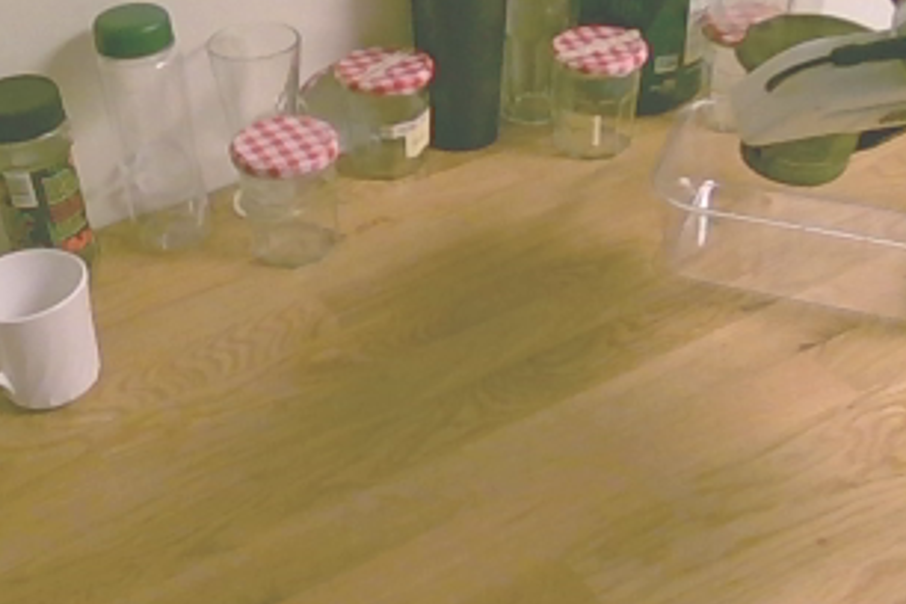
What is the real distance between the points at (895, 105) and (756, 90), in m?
0.079
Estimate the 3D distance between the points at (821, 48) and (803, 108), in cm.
3.1
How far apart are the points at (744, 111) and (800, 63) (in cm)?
6.0
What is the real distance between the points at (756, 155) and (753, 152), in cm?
0.5
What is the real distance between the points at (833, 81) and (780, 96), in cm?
2.7
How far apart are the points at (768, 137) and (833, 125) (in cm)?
3.8
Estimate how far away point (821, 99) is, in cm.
59.0
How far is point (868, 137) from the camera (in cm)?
74.5
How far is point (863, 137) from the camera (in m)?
0.752
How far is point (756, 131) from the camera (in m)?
0.630
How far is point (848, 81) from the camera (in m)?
0.590
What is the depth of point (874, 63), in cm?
59.1
